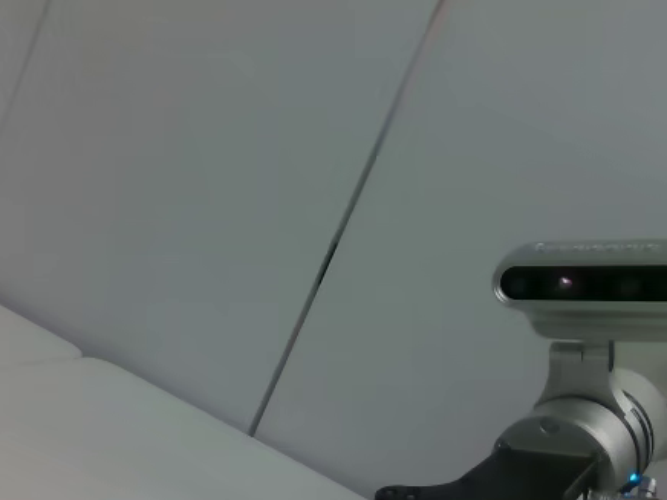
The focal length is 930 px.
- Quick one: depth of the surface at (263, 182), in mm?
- about 885 millimeters
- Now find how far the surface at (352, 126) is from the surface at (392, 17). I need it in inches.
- about 4.0 inches
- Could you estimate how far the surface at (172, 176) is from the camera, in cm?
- about 90.6 centimeters
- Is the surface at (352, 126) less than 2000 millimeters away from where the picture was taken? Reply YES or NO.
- YES
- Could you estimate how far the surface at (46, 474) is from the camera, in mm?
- about 594 millimeters
